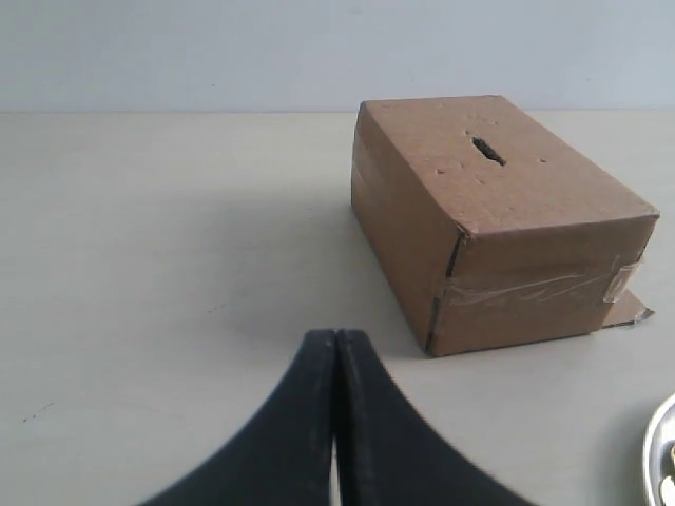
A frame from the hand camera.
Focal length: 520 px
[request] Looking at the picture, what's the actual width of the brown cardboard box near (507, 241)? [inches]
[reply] 8.2
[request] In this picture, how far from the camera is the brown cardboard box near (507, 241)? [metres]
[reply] 0.288
